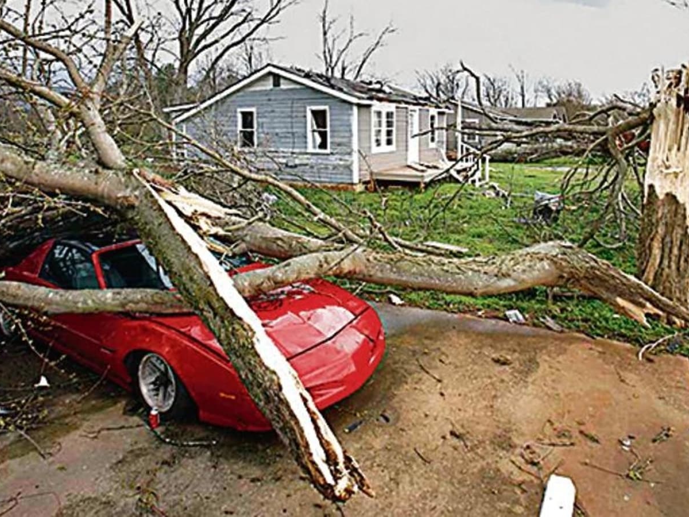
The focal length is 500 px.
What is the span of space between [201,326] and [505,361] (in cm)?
256

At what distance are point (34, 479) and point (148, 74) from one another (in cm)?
531

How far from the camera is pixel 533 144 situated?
23.4 feet

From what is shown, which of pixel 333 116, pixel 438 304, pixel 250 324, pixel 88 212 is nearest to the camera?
pixel 250 324

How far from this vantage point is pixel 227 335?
8.81ft

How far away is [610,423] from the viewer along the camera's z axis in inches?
135

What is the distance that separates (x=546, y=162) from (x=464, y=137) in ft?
17.3

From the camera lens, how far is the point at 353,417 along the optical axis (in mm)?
3496

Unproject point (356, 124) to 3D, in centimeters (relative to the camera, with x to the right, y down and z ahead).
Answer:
(35, -394, 1472)

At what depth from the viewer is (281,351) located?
3.21m

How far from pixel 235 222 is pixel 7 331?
2630mm

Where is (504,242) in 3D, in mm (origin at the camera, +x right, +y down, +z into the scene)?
(2640, -261, 8398)

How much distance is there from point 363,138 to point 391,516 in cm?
1345

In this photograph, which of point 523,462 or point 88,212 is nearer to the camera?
point 523,462

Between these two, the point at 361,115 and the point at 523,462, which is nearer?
the point at 523,462

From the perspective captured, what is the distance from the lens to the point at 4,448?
124 inches

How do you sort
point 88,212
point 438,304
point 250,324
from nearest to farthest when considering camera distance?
point 250,324 → point 88,212 → point 438,304

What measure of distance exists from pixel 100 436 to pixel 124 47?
11.6 feet

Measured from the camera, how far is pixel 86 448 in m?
3.15

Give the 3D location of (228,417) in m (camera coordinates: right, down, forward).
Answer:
(-0.75, 1.02, 3.18)

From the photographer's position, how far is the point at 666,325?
492 cm

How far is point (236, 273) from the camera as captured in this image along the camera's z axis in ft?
13.3

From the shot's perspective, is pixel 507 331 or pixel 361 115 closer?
pixel 507 331
